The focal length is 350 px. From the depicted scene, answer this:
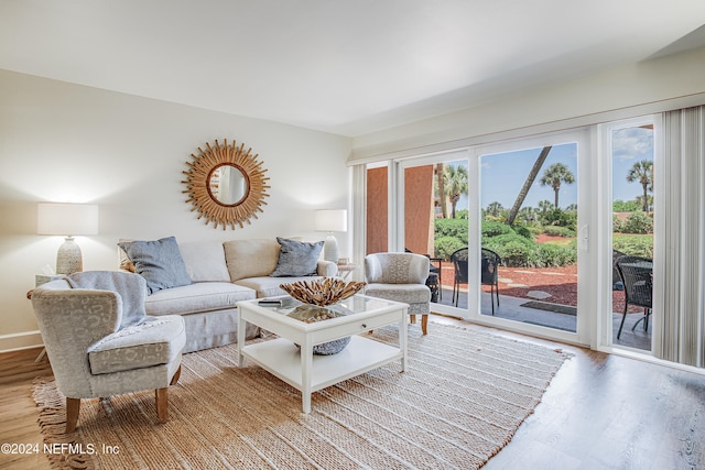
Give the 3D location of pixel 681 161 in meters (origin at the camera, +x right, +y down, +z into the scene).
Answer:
(2.44, -0.55, 2.61)

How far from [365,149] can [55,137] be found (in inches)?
136

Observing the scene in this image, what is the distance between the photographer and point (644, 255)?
292cm

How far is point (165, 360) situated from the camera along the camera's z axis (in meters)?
1.88

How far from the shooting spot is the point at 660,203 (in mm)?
2713

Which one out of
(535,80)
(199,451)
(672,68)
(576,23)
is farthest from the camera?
(535,80)

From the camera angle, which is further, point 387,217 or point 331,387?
point 387,217

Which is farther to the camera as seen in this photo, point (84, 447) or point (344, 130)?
point (344, 130)

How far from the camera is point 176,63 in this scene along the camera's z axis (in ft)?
9.20

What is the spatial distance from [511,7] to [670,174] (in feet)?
5.98

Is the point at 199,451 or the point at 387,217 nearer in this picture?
the point at 199,451

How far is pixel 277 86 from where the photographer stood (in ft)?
10.8

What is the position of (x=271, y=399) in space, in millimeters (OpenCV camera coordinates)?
(-495, 1004, 2152)

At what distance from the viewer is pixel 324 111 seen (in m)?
4.05

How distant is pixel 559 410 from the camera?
205 centimetres

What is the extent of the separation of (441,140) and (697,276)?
2552mm

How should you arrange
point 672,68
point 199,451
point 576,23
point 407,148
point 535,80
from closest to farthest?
point 199,451 → point 576,23 → point 672,68 → point 535,80 → point 407,148

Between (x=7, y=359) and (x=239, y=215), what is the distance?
2340 mm

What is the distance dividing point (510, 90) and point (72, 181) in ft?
13.7

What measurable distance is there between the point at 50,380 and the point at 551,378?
3486 mm

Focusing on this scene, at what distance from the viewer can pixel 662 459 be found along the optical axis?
1.62 metres

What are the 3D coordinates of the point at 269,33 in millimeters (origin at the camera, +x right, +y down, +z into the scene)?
(-559, -1355, 2365)

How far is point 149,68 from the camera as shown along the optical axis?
2900mm
